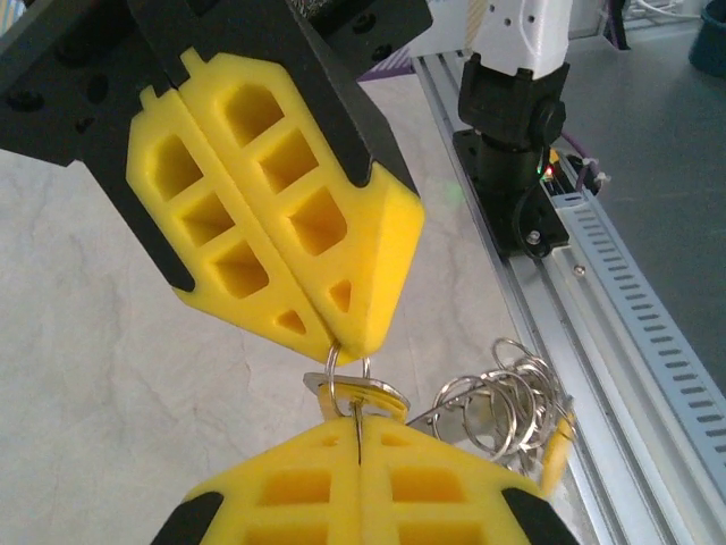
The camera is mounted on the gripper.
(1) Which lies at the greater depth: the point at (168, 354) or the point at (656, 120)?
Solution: the point at (656, 120)
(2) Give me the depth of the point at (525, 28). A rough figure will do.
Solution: 335mm
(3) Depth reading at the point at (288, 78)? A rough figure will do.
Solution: 76mm
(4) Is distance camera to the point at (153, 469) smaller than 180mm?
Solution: no
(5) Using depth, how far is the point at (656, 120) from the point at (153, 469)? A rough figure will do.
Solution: 644mm
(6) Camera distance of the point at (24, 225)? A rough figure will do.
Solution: 541mm
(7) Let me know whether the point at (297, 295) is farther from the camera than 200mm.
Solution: no
